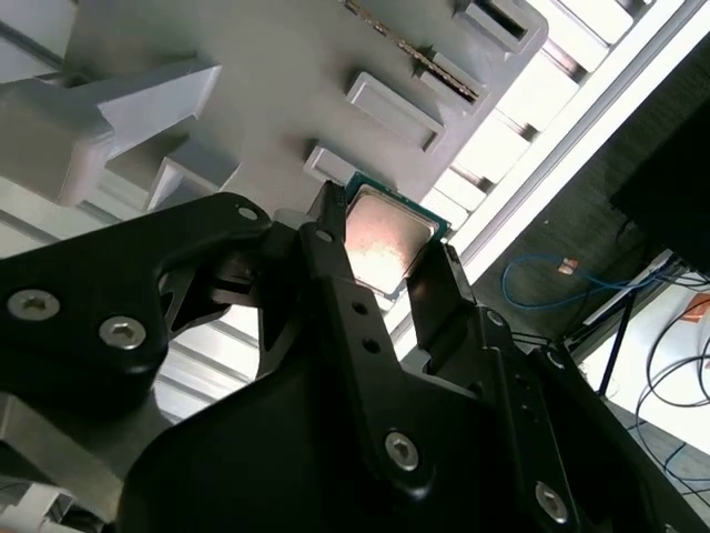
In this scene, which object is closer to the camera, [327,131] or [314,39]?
[314,39]

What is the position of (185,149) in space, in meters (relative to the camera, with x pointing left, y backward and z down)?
(0.095, -0.248, -0.065)

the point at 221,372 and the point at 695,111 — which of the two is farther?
the point at 695,111

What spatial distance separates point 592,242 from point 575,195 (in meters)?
0.16

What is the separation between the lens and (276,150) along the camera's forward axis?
0.874ft

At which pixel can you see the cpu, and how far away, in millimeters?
(383, 235), 152 millimeters

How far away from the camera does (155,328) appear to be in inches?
2.70

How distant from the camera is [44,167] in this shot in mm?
129

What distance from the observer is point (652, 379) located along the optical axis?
1.29m

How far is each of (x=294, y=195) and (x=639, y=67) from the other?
0.701 ft

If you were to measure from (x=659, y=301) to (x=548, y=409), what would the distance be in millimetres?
1300

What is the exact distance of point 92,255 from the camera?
0.247ft

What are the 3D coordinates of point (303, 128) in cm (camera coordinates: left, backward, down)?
(3.0, -25.9, -8.0)

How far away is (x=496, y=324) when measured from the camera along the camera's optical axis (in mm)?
117

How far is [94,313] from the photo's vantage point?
66mm

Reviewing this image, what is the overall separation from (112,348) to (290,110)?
0.713ft

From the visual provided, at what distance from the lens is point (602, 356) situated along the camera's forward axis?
4.070ft

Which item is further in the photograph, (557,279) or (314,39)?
(557,279)
